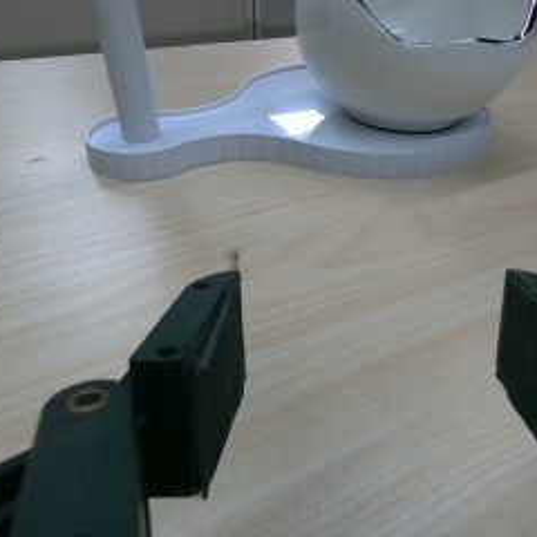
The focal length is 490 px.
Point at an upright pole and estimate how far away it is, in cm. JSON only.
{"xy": [126, 68], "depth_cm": 23.7}
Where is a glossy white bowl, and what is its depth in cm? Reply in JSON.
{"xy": [412, 61], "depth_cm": 23.1}
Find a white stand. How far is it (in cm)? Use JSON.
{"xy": [229, 139], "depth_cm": 27.0}
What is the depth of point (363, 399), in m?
0.153
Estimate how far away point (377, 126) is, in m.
0.282
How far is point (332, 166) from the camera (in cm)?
26.5
